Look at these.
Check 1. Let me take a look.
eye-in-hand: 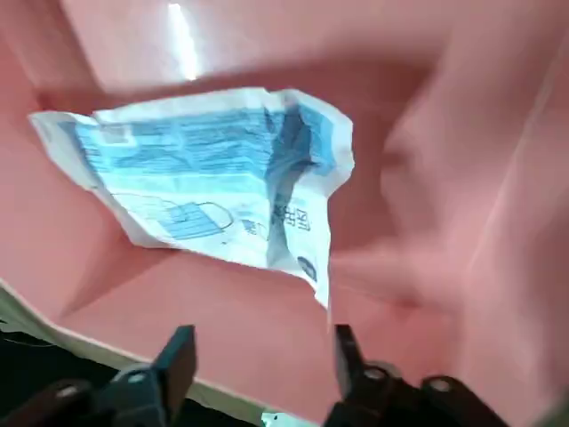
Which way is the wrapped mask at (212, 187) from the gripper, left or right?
left
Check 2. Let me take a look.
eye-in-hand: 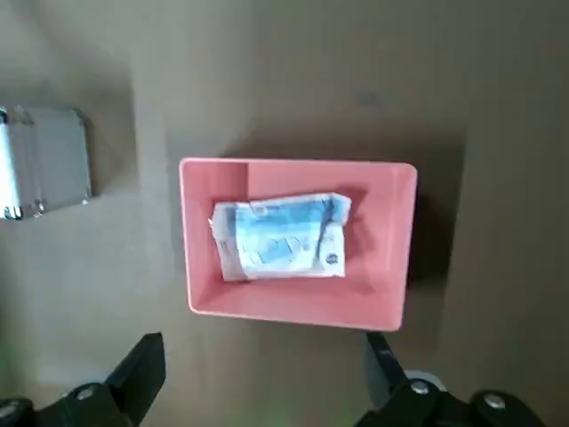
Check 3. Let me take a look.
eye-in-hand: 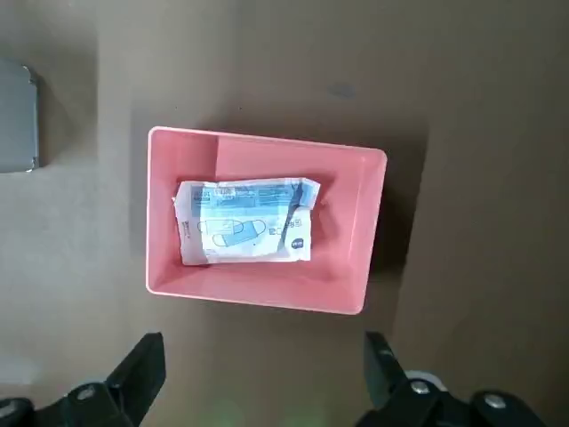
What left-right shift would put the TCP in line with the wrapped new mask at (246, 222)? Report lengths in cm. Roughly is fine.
left: 6 cm
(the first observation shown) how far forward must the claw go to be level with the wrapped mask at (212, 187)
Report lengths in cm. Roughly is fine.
6 cm
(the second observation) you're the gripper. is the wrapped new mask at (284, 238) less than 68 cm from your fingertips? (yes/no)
yes
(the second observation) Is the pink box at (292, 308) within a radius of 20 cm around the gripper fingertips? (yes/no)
no
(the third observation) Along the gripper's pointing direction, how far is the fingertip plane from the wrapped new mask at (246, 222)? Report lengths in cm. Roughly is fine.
40 cm
